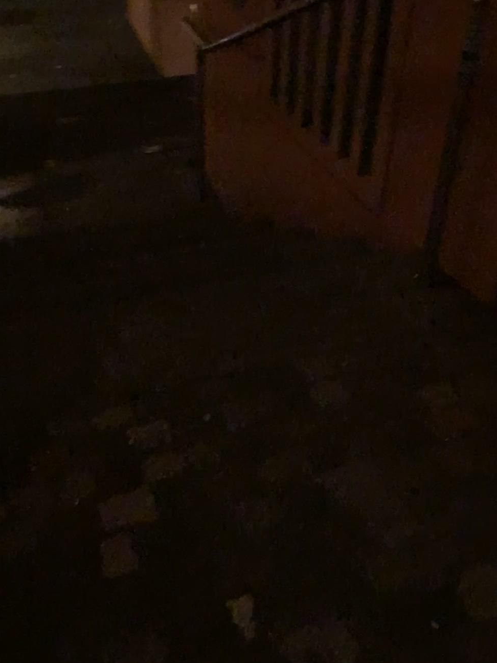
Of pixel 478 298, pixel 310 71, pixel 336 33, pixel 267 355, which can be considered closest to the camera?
pixel 267 355

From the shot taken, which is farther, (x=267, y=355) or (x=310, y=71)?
(x=310, y=71)

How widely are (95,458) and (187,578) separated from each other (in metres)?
0.38

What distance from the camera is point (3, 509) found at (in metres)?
1.65

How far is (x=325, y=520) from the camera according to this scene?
63.5 inches

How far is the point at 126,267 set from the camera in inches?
105

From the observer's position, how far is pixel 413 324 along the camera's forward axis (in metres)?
2.16

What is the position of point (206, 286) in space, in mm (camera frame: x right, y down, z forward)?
(-122, -130, 2353)

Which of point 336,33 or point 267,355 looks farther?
point 336,33

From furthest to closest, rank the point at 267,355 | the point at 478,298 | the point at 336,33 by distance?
the point at 336,33 → the point at 478,298 → the point at 267,355

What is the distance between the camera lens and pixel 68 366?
2029mm

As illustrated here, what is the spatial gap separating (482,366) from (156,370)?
31.4 inches

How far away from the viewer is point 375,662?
136 cm

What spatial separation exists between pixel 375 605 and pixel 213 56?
8.01ft

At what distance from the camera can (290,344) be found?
2.09m

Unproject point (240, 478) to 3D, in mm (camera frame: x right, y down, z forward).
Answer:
(-16, 305, 1714)

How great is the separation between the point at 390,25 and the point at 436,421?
115 centimetres

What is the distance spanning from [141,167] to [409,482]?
320 centimetres

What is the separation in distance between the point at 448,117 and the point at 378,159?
0.40 meters

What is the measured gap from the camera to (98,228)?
368 centimetres

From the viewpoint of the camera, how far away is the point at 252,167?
3.44 meters

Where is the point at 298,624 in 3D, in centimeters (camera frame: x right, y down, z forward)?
(9, 50, 142)
